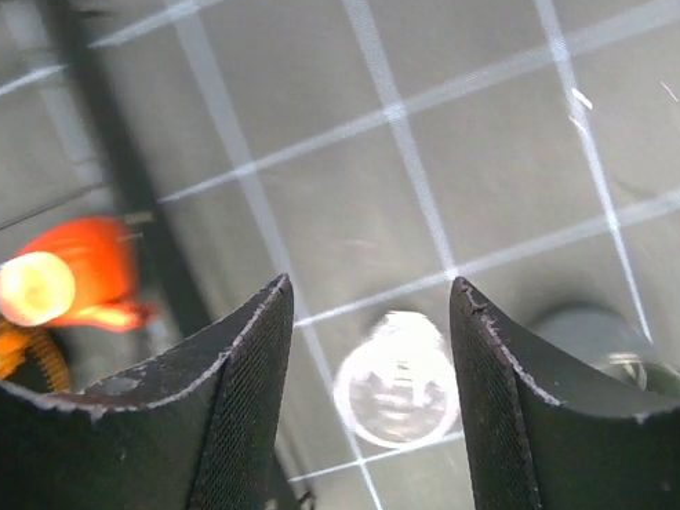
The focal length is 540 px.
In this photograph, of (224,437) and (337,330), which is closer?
(224,437)

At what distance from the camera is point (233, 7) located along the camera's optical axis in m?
0.333

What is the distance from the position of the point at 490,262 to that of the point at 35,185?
0.313 meters

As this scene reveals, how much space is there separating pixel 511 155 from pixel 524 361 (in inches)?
10.08

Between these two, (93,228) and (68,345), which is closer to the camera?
(93,228)

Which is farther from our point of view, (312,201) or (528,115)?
(312,201)

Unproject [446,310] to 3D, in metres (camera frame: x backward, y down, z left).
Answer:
(-0.350, 0.036, -0.069)

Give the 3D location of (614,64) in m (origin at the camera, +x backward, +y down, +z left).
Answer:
(-0.299, -0.112, -0.161)

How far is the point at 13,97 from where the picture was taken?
1.224ft

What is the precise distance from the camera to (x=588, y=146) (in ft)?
1.023

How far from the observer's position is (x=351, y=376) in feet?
1.014

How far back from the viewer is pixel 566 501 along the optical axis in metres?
0.061

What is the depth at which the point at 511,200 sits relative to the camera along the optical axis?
327mm

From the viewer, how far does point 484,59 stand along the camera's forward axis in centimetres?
31.3

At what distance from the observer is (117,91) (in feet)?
1.177

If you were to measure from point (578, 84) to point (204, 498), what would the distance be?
1.016 feet

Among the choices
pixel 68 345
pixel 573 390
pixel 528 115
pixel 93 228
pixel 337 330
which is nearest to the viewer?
pixel 573 390

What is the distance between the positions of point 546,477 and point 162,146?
0.343 m

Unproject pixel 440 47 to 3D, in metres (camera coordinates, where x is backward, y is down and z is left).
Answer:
(-0.316, -0.125, -0.061)

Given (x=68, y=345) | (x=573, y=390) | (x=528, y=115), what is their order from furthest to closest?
(x=68, y=345), (x=528, y=115), (x=573, y=390)

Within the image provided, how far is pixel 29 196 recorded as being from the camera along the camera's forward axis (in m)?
0.387

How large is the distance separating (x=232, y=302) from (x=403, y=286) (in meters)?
0.117
